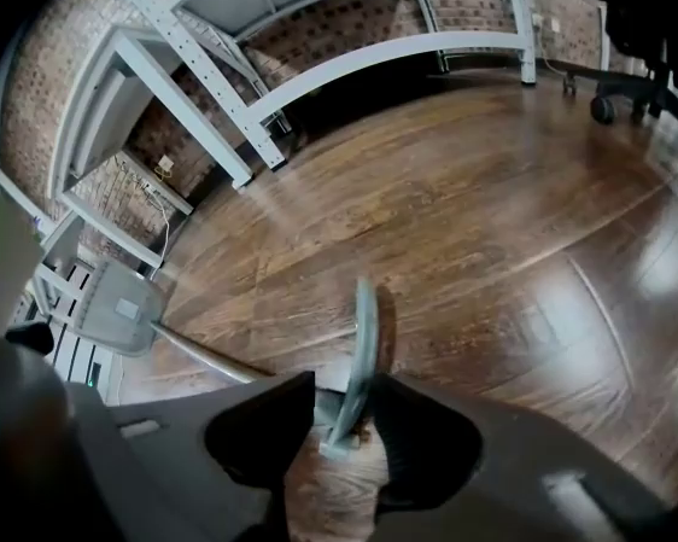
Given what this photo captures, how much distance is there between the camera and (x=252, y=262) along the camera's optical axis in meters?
0.273

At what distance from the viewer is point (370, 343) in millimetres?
117

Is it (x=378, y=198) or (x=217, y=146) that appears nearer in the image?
(x=378, y=198)

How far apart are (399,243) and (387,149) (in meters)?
0.227

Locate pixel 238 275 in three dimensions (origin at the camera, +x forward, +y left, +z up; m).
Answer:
(0.273, 0.162, -0.006)

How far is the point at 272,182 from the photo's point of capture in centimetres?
45.4

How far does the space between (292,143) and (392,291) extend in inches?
30.24

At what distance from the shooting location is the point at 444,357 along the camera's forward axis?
0.333 ft

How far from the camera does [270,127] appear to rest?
868mm

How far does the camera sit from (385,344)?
0.124 metres

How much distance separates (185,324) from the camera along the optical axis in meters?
0.290

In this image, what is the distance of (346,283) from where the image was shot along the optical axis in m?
0.171

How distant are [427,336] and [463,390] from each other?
0.142 feet

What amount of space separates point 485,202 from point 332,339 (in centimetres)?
20.2

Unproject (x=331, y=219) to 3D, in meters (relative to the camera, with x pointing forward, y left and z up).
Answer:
(0.238, 0.011, 0.069)

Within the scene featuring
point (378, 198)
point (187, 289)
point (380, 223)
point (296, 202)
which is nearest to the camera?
point (380, 223)

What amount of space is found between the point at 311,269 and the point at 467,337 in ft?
0.528

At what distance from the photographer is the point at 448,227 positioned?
0.154 m

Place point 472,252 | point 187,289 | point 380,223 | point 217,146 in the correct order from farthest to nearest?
point 217,146
point 187,289
point 380,223
point 472,252

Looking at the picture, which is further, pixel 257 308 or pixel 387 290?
pixel 257 308

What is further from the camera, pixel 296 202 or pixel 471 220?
pixel 296 202

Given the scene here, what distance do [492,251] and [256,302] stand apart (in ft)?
0.841

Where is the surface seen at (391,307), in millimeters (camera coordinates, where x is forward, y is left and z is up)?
(138, -42, -29)
